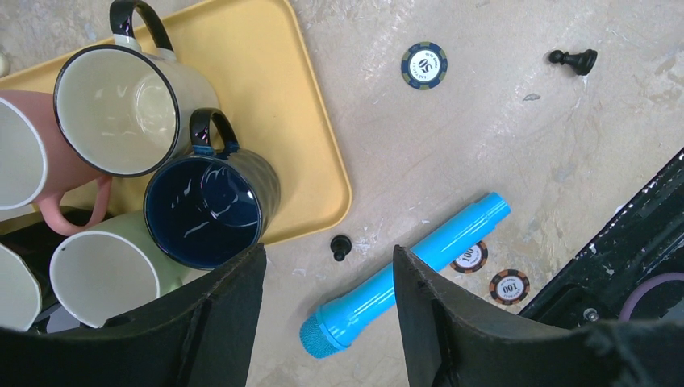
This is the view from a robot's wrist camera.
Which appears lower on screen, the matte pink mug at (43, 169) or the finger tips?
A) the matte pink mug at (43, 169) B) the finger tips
B)
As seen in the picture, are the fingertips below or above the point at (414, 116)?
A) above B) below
B)
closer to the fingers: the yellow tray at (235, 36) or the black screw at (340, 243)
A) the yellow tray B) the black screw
B)
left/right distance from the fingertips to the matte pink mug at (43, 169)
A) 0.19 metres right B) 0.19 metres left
B)
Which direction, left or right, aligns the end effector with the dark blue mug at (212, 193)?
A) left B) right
A)
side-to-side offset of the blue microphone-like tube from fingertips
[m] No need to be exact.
0.01 metres left
